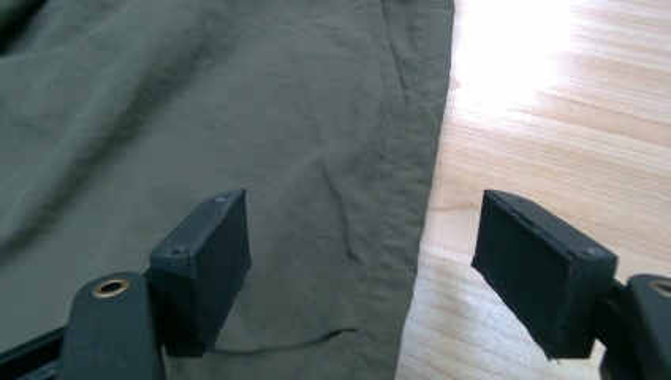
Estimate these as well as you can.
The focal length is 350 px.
Compute the depth of the surface at [485, 355] in camera coordinates. In inches, please. Spell it out.
five inches

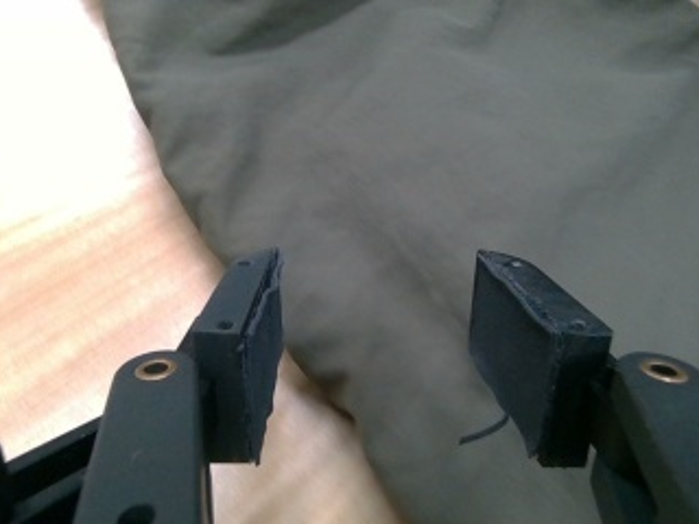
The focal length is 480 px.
Compute the depth of the surface at [175, 474] in camera coordinates. In inches, please. Spell it out.
two inches

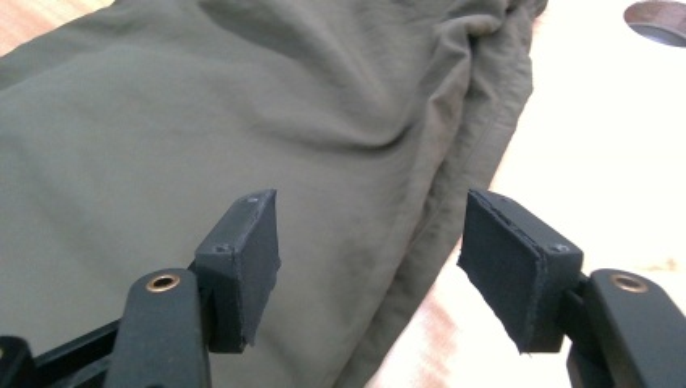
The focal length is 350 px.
Compute the depth of the surface at [102, 152] in camera coordinates. In inches, please. Spell it out.
six inches

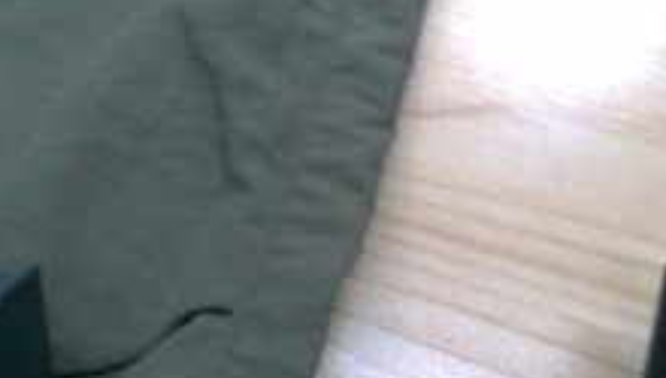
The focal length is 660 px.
Compute the depth of the surface at [186, 285] in camera coordinates. In inches, please. Spell it out.
four inches

